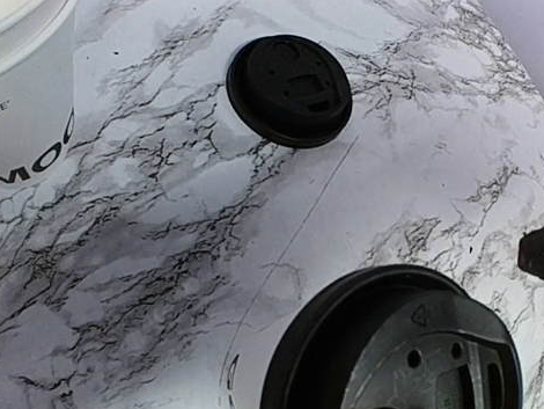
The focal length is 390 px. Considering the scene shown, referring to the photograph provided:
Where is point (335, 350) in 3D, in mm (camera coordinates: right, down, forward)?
(14, 33, 85)

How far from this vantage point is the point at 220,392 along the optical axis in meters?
0.185

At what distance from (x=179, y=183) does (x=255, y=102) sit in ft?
0.219

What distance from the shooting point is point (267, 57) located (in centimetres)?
24.5

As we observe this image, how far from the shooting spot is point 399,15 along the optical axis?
0.346 metres

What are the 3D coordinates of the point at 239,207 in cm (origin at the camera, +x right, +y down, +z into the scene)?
(-1.9, 0.2, 22.4)

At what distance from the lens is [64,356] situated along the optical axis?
16.7cm

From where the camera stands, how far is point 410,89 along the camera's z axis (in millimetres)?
309

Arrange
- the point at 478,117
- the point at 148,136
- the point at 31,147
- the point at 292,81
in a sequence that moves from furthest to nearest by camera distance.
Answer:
the point at 478,117 > the point at 292,81 > the point at 148,136 > the point at 31,147

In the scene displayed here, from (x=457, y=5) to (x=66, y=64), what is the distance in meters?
0.449

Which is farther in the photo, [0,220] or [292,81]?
[292,81]

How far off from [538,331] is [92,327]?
1.130 ft

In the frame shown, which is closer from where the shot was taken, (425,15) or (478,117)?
(478,117)

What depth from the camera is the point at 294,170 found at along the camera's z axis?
24.4 centimetres

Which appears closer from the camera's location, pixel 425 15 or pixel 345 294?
pixel 345 294

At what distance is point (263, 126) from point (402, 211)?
0.112 m

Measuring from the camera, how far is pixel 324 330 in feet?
0.298

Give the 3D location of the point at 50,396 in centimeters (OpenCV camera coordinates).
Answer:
(-11.3, 9.1, 15.7)

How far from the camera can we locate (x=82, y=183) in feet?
0.651

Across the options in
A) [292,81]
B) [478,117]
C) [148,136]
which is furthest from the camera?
[478,117]

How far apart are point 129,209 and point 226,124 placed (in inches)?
3.12

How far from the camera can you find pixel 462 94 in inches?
13.24

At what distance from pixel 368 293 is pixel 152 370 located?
131 mm
